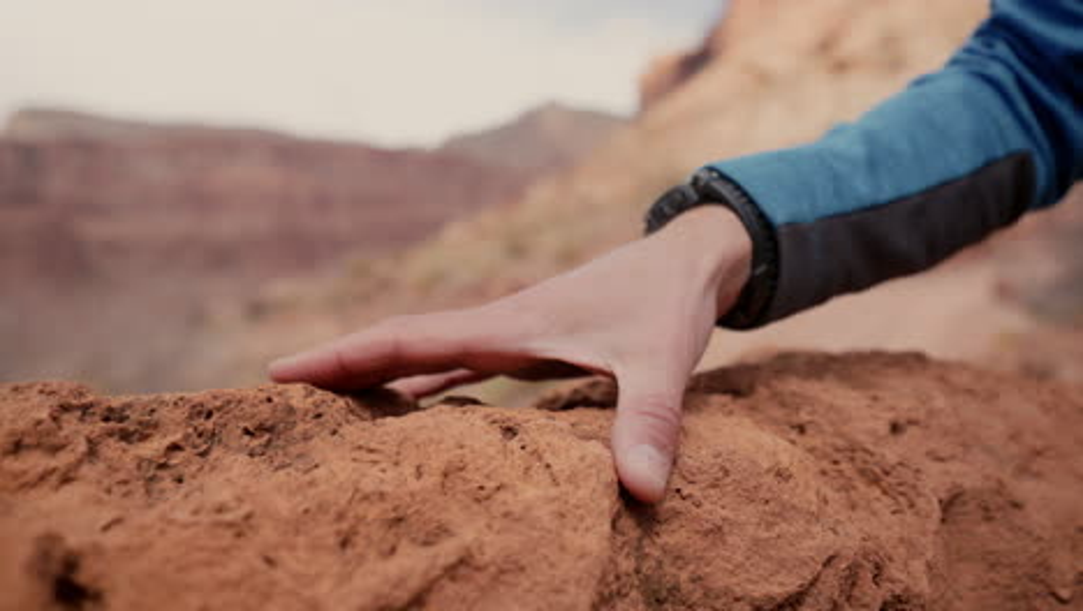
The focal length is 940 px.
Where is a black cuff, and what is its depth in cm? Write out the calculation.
Location: (753, 225)
Endpoints: (693, 177), (769, 306)
Size in the image = sqrt((769 - 693)**2 + (306 - 177)**2) = 150 px
Physical size ~ 7.5 cm
Distance = focal length * physical size / size in the image = 940 * 7.5 / 150 = 47.0 cm
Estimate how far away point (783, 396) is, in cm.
47.5
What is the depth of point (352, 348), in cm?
40.6
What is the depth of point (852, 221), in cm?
47.3
